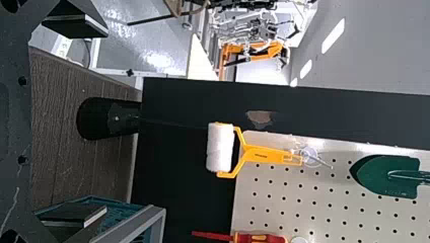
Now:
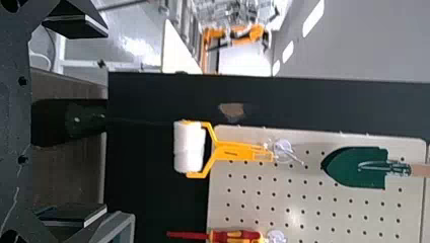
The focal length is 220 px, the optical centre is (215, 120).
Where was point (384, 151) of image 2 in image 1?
[416, 160]
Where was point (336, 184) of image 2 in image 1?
[363, 194]
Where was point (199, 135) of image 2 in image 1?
[230, 137]
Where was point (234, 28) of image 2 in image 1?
[253, 44]
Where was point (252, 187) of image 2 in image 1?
[277, 192]
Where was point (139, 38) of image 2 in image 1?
[163, 51]
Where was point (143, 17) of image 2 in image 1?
[168, 32]
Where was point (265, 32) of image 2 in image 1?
[283, 49]
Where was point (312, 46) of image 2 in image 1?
[332, 63]
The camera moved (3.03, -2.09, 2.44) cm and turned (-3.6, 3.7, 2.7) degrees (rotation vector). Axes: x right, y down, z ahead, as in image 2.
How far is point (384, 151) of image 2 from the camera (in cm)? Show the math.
In image 1: (416, 160)
Lens distortion: small
Without the rotation = (416, 160) rotated by (3.6, -3.7, -2.7) degrees = (391, 136)
Shift in y = 136 - 151 = -15 px
Pixels from centre = 136 - 120 = 16 px
Depth = (focal length * move down - pixels from centre * move ahead) / shift = (220 * (-2.09) - 16 * 2.44) / (-15) = (-459.8 - 39.04) / (-15) = -498.84 / (-15) = 33.3 cm
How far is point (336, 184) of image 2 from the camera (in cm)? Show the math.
In image 1: (363, 194)
Lens distortion: small
Without the rotation = (363, 194) rotated by (3.6, -3.7, -2.7) degrees = (344, 170)
Shift in y = 170 - 184 = -14 px
Pixels from centre = 170 - 120 = 50 px
Depth = (focal length * move down - pixels from centre * move ahead) / shift = (220 * (-2.09) - 50 * 2.44) / (-14) = (-459.8 - 122) / (-14) = -581.8 / (-14) = 41.6 cm
